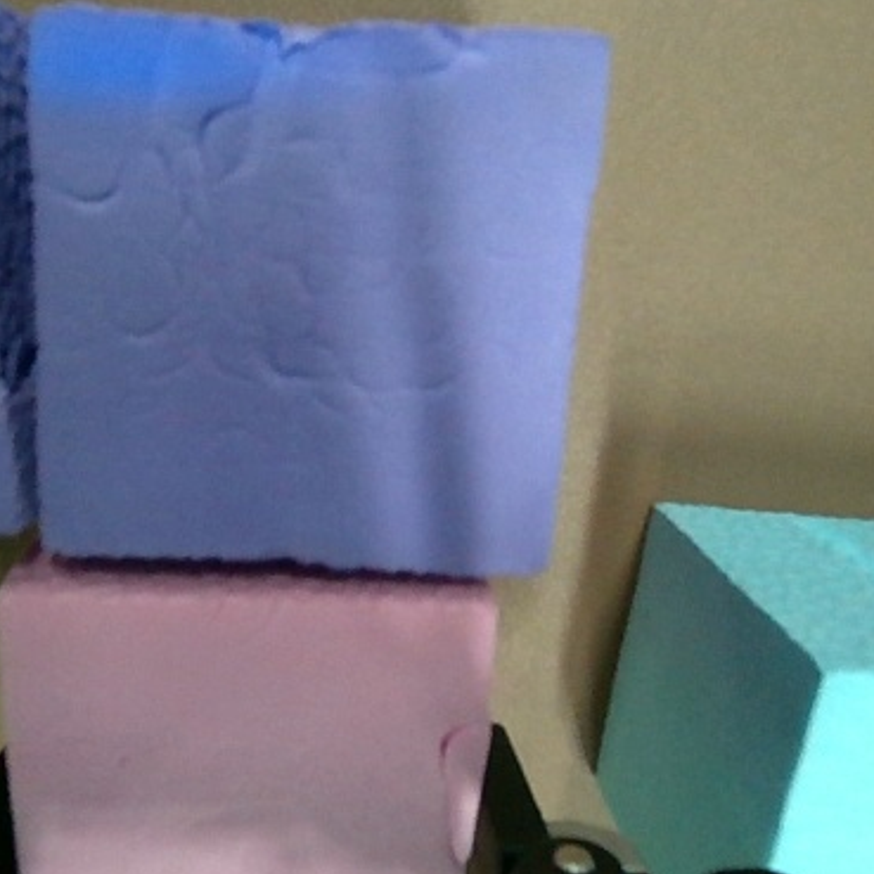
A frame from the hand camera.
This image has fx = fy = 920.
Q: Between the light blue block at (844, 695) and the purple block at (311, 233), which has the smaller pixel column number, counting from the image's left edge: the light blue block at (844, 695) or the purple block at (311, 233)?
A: the purple block
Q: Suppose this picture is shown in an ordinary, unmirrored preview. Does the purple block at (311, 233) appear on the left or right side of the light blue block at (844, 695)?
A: left
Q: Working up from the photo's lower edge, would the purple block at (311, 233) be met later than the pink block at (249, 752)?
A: yes
